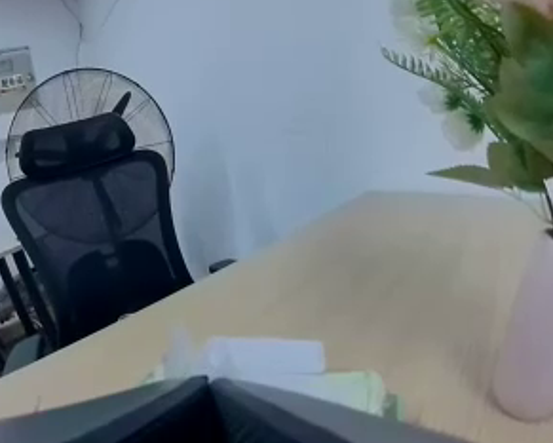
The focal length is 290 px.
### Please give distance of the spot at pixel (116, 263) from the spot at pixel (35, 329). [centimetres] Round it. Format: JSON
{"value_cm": 161}

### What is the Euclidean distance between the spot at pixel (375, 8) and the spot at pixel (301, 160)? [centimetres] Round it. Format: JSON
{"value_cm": 54}

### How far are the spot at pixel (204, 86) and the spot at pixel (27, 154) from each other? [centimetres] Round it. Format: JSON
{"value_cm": 85}

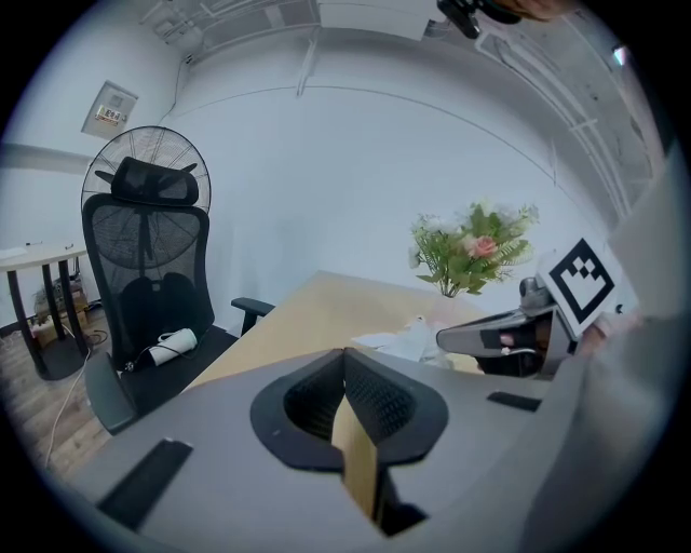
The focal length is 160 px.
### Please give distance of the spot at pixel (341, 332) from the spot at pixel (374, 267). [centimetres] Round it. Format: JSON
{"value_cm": 72}

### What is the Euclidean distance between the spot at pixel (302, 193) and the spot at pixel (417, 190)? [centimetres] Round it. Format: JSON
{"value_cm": 74}

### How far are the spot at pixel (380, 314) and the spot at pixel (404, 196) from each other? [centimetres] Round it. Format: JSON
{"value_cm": 81}

